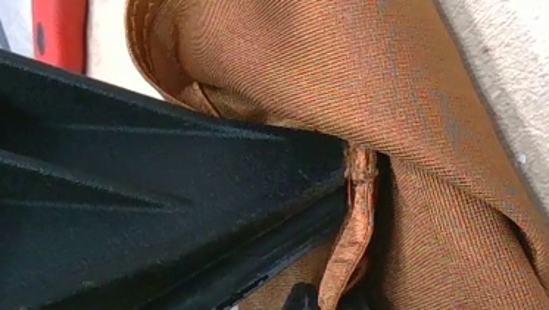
1. Work out how far the napkin seen at column 330, row 15 is from the camera's viewpoint.
(A) 4.6 cm
(B) 11.6 cm
(C) 18.3 cm
(D) 7.3 cm
B
2. Say the depth of the spot at pixel column 543, row 193.
(A) 10.7 cm
(B) 19.9 cm
A
3. Tell which is farther away: the spot at pixel column 225, row 33 or the spot at pixel column 521, row 199.
(A) the spot at pixel column 225, row 33
(B) the spot at pixel column 521, row 199
A
4. Tell me how far into the scene the spot at pixel column 455, row 218 sits, measured from the camera.
(A) 15.5 cm
(B) 10.6 cm
B
5. Estimate the camera's range to the spot at pixel column 390, row 209.
(A) 25.2 cm
(B) 11.7 cm
(C) 5.5 cm
B
